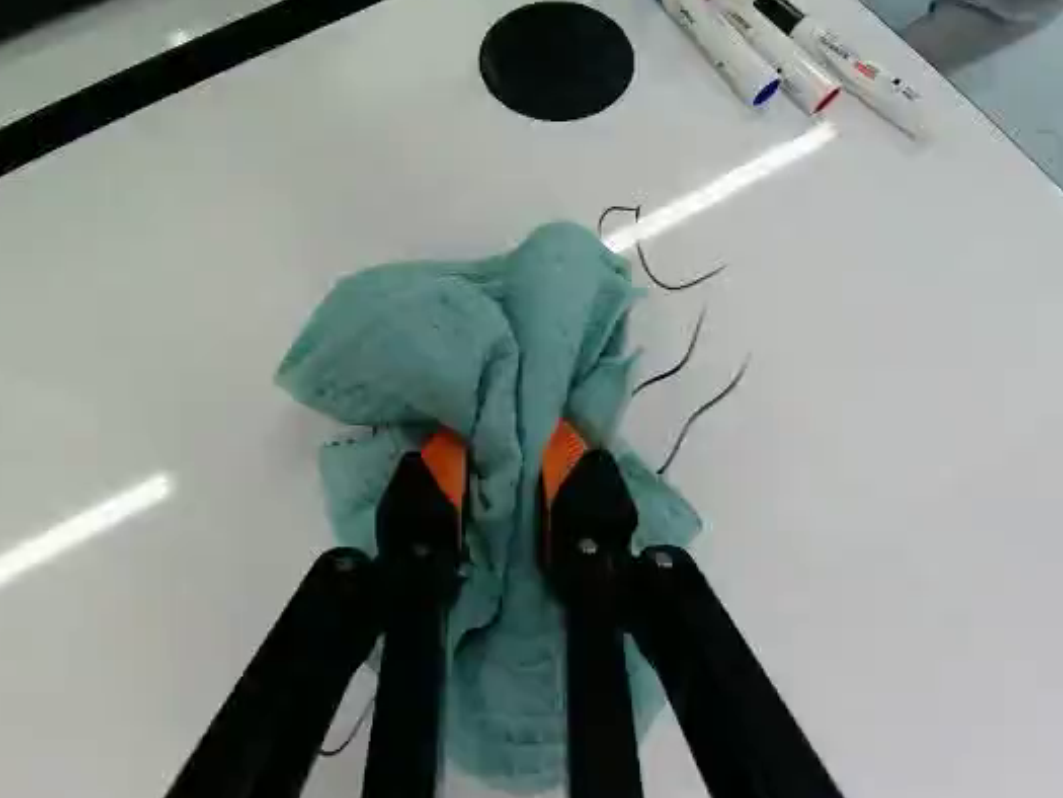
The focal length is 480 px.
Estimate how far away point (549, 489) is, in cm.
13.4
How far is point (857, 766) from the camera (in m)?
0.18
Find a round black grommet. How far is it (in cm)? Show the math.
Location: (555, 61)
Edge pixels: (480, 61), (632, 61)
Size in the image = 632 - 480 = 152 px
Actual size ≈ 8.9 cm
Distance = focal length × actual size / size in the image = 480 × 8.9 / 152 = 28.1 cm
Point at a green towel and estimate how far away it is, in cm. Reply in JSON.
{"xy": [493, 347], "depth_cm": 14.9}
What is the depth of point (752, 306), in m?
0.24
